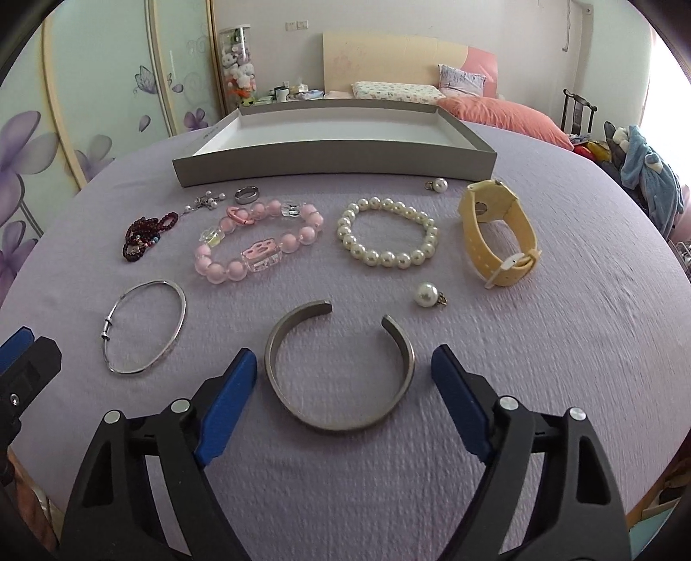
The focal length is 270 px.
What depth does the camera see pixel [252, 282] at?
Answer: The range from the camera to pixel [252, 282] is 15.0 centimetres.
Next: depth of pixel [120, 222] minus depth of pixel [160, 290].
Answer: The camera's distance to pixel [120, 222] is greater than its distance to pixel [160, 290] by 5.9 centimetres.
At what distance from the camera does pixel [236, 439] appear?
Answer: Pixel [236, 439] is at a depth of 9.4 centimetres.
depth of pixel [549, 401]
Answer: From the lens, pixel [549, 401] is about 9.7 centimetres away.
